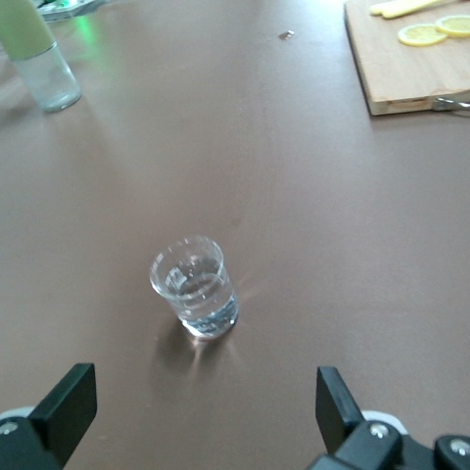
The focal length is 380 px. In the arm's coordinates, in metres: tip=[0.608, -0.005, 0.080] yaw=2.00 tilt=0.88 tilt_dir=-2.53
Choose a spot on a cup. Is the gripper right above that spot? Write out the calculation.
Cup: pixel (189, 276)
Spot straight below the gripper: (247, 431)
Error right in the image ≈ -0.034 m
Error up in the image ≈ 0.100 m
Image right, in the arm's axes = (cos(yaw), sin(yaw)) = (cos(2.00), sin(2.00)) = (-0.416, 0.909)
Image up, in the arm's axes = (-sin(yaw), cos(yaw)) = (-0.909, -0.416)
Move = error right × image right + error up × image up = -0.034 × (-0.416, 0.909) + 0.100 × (-0.909, -0.416) = (-0.077, -0.073) m
Target = tip + move = (0.608, -0.005) + (-0.077, -0.073) = (0.531, -0.078) m
Length of the move = √((-0.077)² + (-0.073)²) = 0.106 m
Lined up (within 0.02 m)? 0.106 ≥ 0.02, so no
